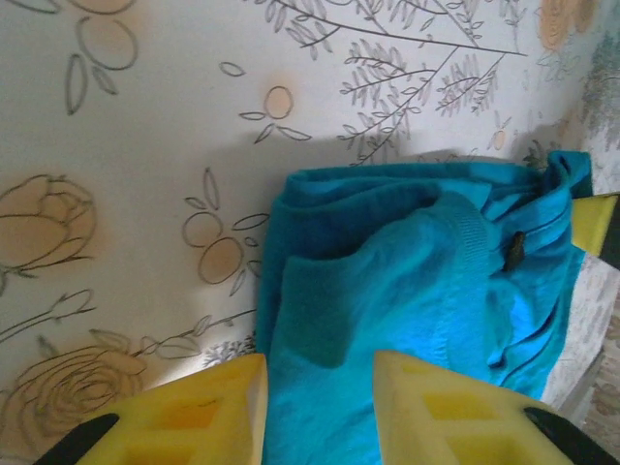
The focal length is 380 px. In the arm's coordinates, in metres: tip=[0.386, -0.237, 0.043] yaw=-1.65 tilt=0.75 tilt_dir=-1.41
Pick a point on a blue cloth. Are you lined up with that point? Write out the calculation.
Blue cloth: pixel (384, 256)
Going straight down, the gripper lands at: (306, 361)
Gap right in the picture ≈ 0.023 m
Gap up in the picture ≈ 0.025 m
Picture right, in the arm's axes = (cos(yaw), sin(yaw)) = (cos(-1.65), sin(-1.65)) = (-0.079, -0.997)
Picture up, in the arm's axes = (-sin(yaw), cos(yaw)) = (0.997, -0.079)
Move = gap right × picture right + gap up × picture up = 0.023 × (-0.079, -0.997) + 0.025 × (0.997, -0.079) = (0.023, -0.025) m
Target = tip + move = (0.386, -0.237) + (0.023, -0.025) = (0.409, -0.262) m
Length of the move = √(0.023² + (-0.025)²) = 0.034 m
Lined up (within 0.02 m)? 0.034 ≥ 0.02, so no
